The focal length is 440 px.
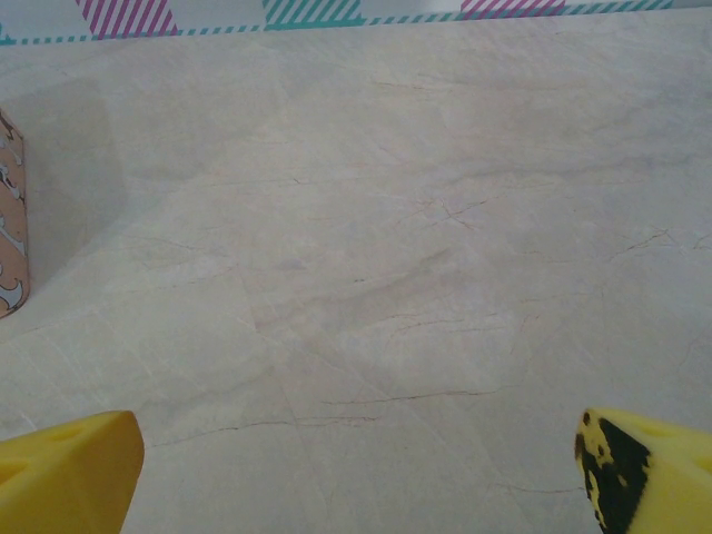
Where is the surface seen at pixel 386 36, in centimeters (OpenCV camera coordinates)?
(2.9, -18.6, 34.7)

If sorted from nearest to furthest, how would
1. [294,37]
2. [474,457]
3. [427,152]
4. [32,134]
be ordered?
[474,457] < [427,152] < [32,134] < [294,37]

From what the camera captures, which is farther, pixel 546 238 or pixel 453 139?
pixel 453 139

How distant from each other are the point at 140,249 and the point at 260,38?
233 mm

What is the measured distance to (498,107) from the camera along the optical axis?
275 mm

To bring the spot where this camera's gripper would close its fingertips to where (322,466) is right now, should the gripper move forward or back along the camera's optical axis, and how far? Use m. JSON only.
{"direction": "forward", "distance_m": 0.060}

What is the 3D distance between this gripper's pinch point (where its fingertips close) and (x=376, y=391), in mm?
76

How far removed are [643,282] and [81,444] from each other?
0.682 feet

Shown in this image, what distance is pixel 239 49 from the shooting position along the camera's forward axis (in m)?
0.354

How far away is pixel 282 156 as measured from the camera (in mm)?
262

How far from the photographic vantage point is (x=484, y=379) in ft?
0.547

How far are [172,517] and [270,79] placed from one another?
28.4 centimetres

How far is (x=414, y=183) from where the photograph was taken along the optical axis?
238 millimetres

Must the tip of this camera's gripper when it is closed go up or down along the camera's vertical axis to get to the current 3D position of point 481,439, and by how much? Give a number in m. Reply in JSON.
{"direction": "down", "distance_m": 0.025}

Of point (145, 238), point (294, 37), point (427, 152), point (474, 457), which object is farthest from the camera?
point (294, 37)

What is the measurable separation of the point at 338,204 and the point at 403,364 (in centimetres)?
9.7

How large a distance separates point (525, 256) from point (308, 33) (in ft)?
0.898

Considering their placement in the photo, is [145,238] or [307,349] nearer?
[307,349]

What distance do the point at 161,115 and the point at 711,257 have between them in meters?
0.328

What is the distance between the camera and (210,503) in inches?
5.83

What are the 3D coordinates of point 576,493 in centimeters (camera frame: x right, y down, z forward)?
(7.3, 7.3, 14.0)

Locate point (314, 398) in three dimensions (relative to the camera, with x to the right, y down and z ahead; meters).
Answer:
(-0.014, 0.050, 0.168)

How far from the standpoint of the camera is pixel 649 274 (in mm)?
189

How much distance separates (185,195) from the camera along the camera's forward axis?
24.8 cm

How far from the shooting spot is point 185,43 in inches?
14.59

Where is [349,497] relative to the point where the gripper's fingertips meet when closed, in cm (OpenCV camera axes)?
(-0.2, 4.2, 5.3)

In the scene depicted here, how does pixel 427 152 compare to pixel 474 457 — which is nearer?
pixel 474 457
